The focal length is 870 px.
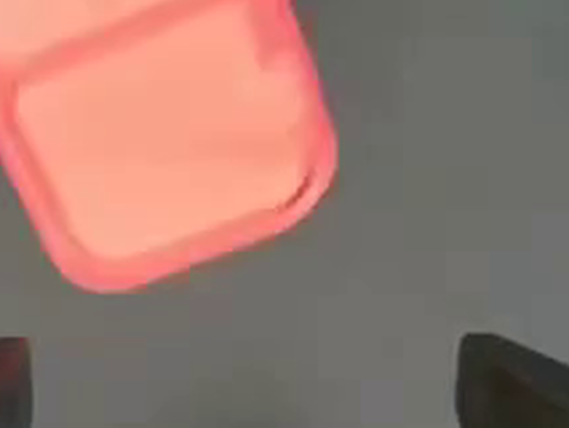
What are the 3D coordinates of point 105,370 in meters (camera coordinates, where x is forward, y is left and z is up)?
(0.242, 0.051, -0.045)

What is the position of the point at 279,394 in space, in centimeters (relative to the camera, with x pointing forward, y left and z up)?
(25.5, 0.2, -5.3)

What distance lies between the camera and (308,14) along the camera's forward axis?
212 mm

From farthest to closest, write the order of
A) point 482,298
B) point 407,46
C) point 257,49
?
1. point 482,298
2. point 407,46
3. point 257,49

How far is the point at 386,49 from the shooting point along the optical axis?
8.62 inches

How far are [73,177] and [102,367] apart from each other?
0.123 m

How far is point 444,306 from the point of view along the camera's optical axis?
0.825 feet

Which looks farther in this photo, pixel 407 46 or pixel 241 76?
pixel 407 46

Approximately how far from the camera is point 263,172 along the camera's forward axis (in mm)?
137

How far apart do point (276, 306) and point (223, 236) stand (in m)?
0.106

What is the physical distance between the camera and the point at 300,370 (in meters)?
0.253

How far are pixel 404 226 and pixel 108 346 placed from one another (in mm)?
88

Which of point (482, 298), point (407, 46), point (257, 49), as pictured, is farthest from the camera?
point (482, 298)

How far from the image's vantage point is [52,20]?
0.399ft

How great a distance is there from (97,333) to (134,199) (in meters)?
0.113

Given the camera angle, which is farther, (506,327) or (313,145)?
(506,327)

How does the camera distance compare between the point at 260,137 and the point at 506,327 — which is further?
the point at 506,327

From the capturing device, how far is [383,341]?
0.831 ft

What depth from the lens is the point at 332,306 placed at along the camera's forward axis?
0.246 m

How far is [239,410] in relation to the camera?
0.255 m

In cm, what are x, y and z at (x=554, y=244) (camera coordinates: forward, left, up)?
(25.0, -7.2, -0.9)

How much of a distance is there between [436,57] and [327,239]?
0.178 ft

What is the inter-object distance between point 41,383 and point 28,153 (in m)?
0.129
